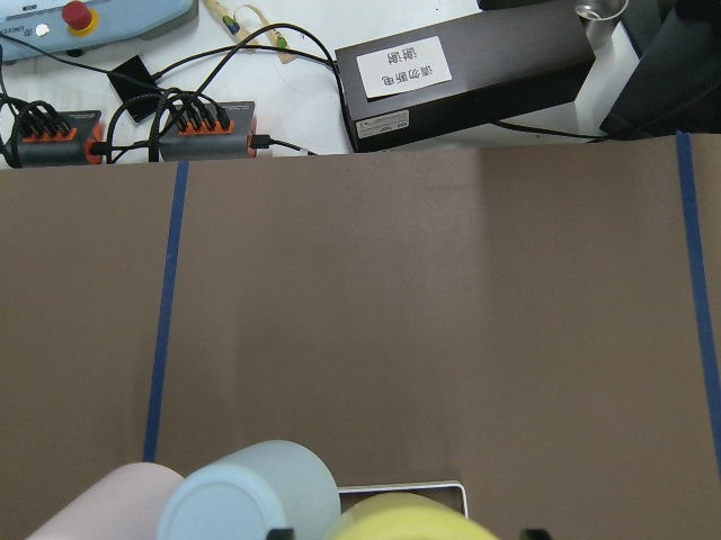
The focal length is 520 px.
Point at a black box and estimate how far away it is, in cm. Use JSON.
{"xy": [519, 61], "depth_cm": 47.3}
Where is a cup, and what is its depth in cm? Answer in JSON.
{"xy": [602, 23], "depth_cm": 48.9}
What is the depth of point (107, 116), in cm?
57.9
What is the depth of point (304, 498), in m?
0.236
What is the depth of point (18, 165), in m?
0.544
